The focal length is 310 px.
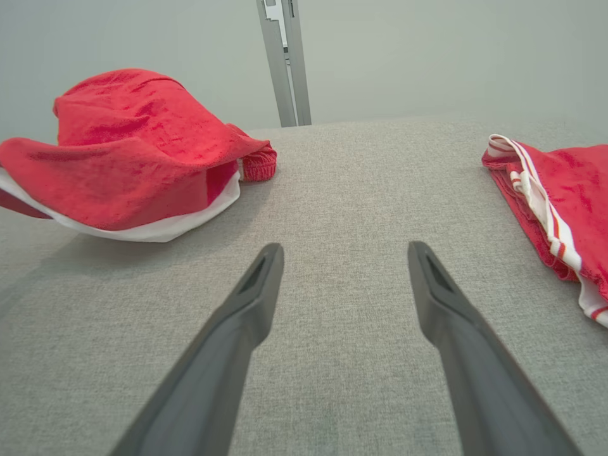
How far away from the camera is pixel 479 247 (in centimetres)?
22.3

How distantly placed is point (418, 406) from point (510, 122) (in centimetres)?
39.2

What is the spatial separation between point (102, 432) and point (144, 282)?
9.8 cm

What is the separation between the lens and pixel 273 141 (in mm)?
415

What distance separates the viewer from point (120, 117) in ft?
0.769

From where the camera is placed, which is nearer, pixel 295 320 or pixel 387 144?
pixel 295 320

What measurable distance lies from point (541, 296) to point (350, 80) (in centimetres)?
63.0

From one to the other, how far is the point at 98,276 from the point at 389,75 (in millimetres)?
666

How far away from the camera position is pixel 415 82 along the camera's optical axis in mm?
681

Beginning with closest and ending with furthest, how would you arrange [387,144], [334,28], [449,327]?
1. [449,327]
2. [387,144]
3. [334,28]

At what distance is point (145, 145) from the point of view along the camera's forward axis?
0.711 ft

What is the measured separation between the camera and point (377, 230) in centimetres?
25.0

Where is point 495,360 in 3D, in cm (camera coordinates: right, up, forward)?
(4.1, -2.8, 6.3)

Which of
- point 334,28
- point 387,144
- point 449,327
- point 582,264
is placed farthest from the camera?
point 334,28

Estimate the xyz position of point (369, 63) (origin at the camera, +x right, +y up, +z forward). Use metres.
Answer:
(0.143, 0.358, 0.667)

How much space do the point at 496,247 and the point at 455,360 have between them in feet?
0.618

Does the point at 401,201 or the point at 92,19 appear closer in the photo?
the point at 401,201

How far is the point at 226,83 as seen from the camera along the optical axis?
0.713m

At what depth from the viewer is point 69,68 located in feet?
2.312

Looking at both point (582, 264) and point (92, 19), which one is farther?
point (92, 19)

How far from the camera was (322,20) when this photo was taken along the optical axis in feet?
2.047

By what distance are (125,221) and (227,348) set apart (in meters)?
0.191

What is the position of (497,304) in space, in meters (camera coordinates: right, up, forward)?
(0.124, -0.049, 0.190)
